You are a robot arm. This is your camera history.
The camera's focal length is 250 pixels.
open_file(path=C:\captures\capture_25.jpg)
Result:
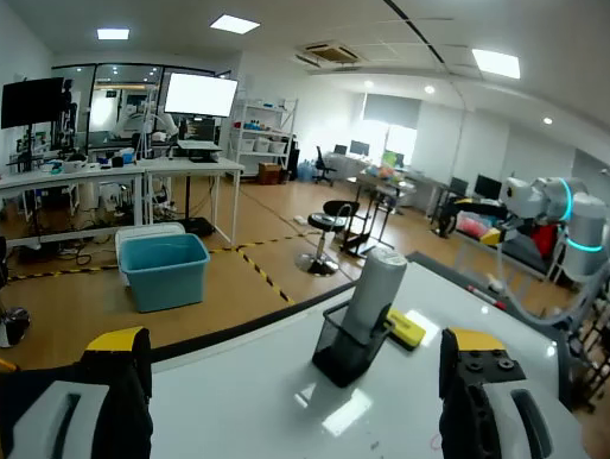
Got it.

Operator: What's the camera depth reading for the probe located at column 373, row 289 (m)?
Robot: 0.3
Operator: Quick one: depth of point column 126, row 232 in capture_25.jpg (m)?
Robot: 1.4
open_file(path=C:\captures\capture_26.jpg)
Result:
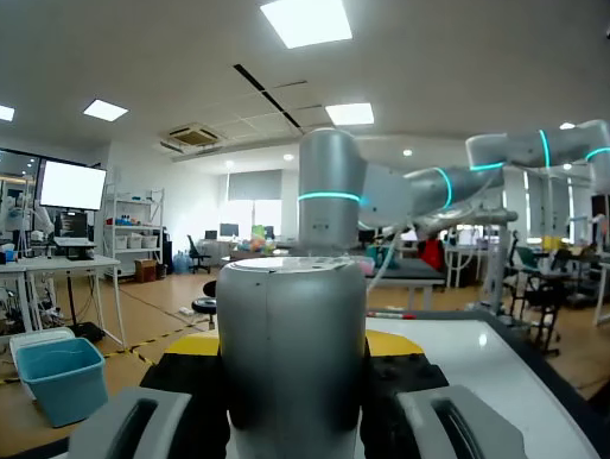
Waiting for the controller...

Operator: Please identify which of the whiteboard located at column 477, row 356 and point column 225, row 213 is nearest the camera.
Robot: whiteboard located at column 477, row 356
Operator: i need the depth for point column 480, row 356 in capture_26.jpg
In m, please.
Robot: 0.4
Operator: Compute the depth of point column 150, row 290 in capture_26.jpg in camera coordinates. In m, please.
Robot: 3.2
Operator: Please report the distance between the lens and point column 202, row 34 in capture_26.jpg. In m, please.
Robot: 1.5
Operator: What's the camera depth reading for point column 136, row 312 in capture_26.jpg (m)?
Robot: 2.3
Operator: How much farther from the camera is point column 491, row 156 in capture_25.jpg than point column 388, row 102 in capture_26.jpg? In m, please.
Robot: 0.7
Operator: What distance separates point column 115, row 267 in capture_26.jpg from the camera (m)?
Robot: 1.4
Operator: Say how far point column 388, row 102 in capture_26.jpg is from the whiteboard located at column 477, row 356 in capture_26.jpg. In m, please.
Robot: 3.1
